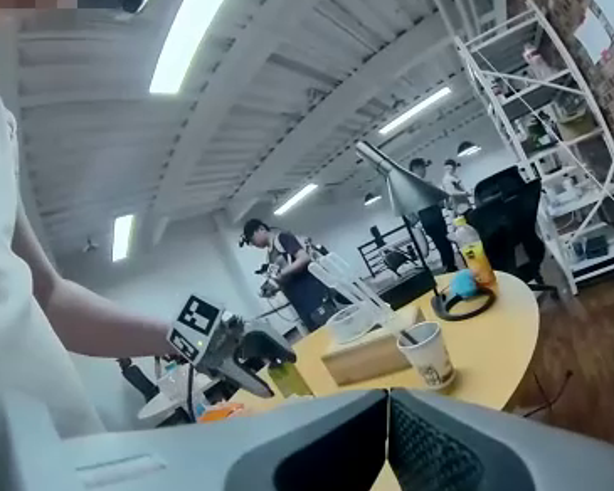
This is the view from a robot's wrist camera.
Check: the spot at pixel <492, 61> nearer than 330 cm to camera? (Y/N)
Y.

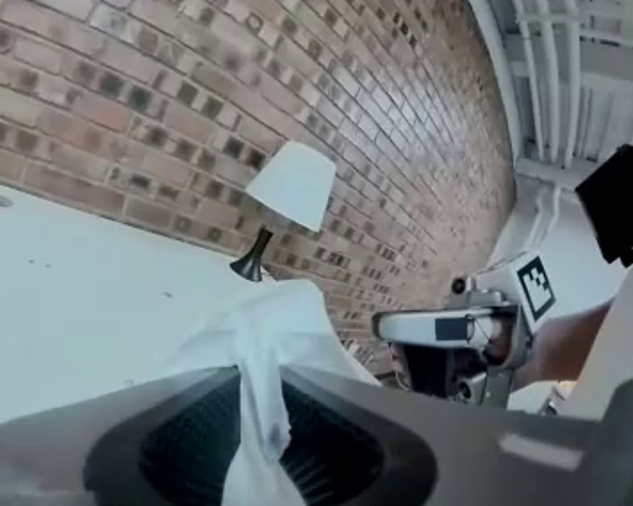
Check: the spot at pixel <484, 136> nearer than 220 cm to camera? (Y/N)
Y.

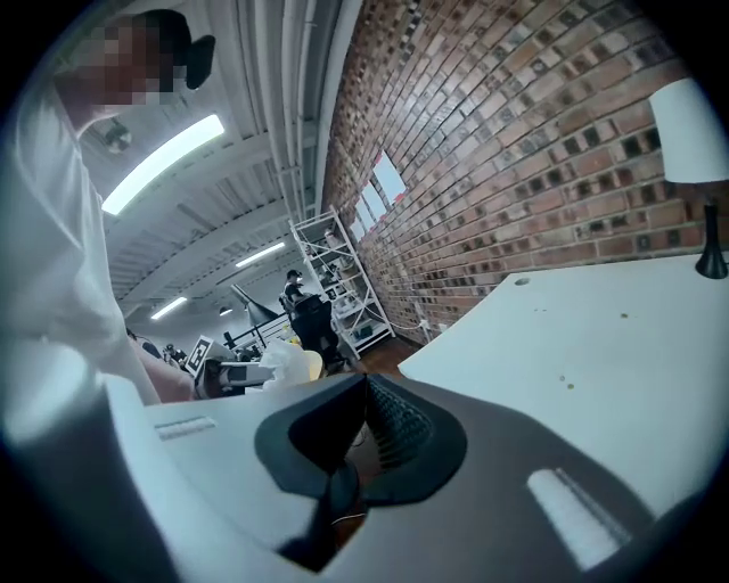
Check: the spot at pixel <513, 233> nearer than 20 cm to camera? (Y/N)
N.

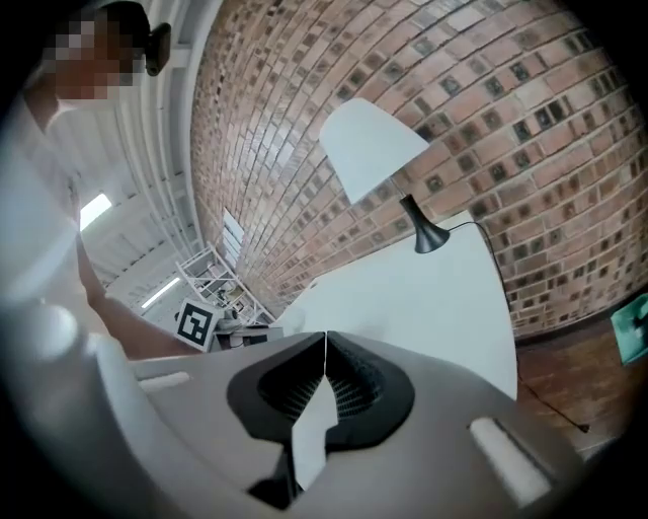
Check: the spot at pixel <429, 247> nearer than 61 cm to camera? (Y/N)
Y.

